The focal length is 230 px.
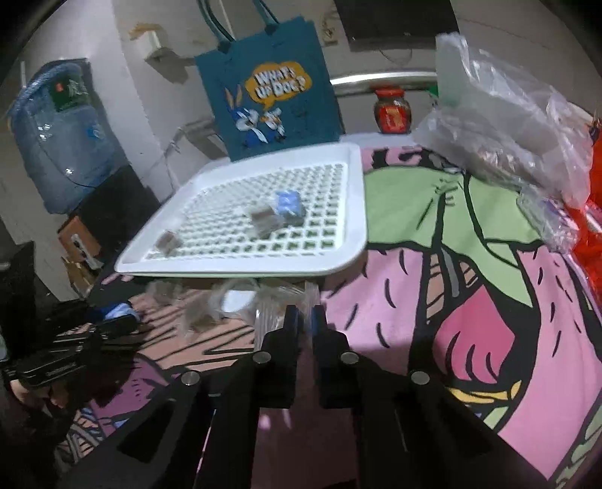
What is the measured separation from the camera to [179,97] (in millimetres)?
505

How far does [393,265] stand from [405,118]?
1.259 feet

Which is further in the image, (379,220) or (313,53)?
(313,53)

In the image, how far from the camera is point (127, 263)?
0.257 m

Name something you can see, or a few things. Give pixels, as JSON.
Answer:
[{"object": "small clear packet", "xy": [271, 312]}]

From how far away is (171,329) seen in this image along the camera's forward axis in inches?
7.45

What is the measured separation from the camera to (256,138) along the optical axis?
468 millimetres

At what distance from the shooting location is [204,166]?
24.13 inches

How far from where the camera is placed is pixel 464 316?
0.127 meters

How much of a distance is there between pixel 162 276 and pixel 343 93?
51.5 cm

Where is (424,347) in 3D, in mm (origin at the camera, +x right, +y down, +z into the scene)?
(77, 61, 124)

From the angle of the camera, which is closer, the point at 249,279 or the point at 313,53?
the point at 249,279

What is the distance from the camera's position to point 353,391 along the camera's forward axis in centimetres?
6.7

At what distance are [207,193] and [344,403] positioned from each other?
0.398 meters

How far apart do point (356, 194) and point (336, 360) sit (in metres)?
0.163

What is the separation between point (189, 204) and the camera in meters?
0.372

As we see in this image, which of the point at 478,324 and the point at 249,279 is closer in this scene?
the point at 478,324

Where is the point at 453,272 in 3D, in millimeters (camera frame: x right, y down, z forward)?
(119, 16, 155)
